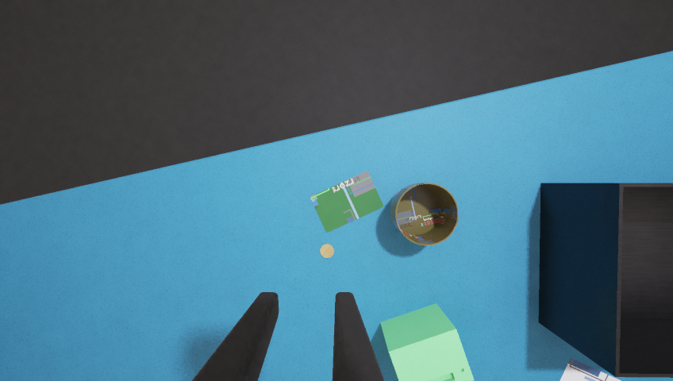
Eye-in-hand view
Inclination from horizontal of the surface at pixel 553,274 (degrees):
90
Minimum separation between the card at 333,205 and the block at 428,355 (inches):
6
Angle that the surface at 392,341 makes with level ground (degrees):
90
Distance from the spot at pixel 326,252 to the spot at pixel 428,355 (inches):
7
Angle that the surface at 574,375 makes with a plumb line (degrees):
90
